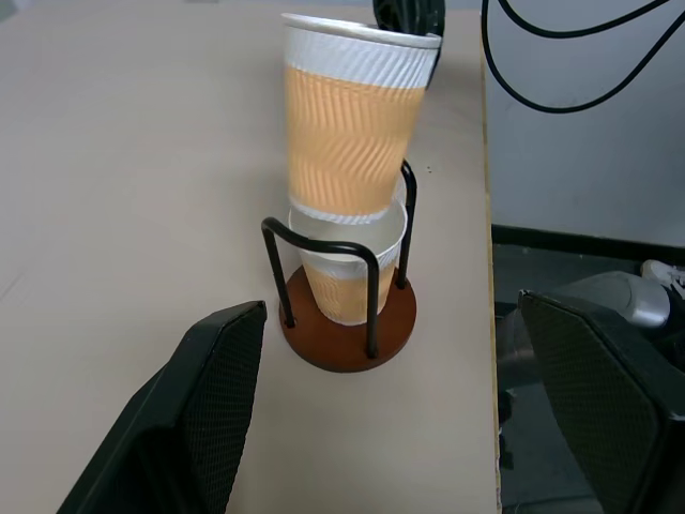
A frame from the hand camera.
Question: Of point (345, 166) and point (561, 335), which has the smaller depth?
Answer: point (561, 335)

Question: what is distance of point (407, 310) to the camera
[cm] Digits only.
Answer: 30.5

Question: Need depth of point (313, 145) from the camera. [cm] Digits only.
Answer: 19.4

